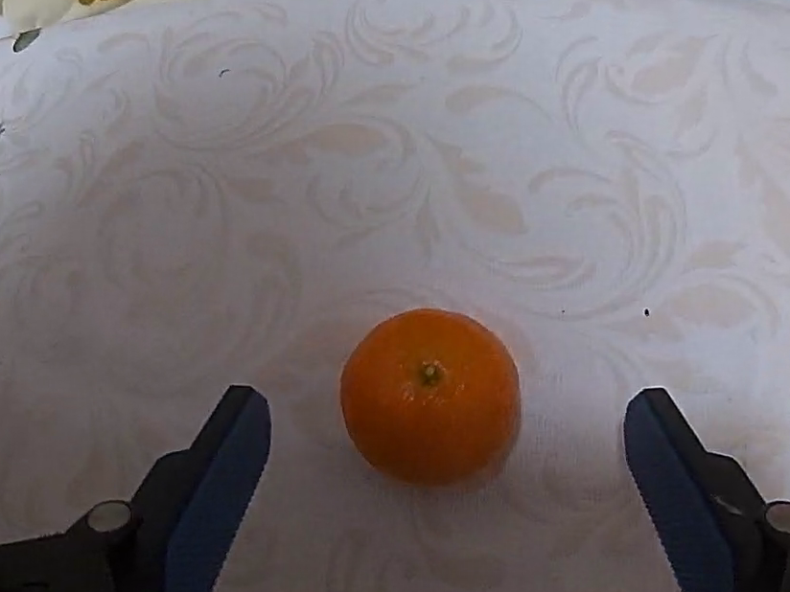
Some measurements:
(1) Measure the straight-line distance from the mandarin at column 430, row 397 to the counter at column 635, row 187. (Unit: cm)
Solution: About 9 cm, straight-line.
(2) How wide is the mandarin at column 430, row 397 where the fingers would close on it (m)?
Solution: Looks like 0.04 m.
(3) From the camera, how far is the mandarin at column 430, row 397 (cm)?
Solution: The mandarin at column 430, row 397 sits about 11 cm away.
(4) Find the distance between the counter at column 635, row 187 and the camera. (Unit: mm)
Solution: Its depth is about 159 mm.
